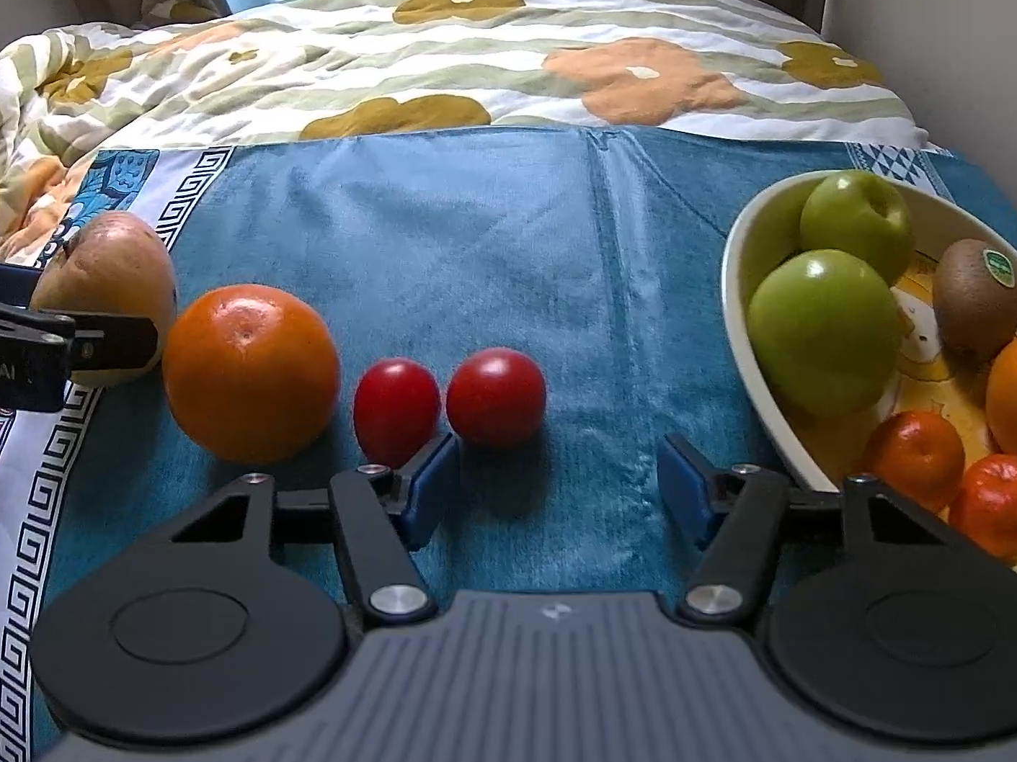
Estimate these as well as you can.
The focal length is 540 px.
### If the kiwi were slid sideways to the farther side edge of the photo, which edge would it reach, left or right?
Left

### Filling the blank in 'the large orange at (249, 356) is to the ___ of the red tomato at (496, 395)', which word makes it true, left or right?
Left

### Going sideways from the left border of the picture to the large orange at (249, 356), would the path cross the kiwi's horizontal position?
No

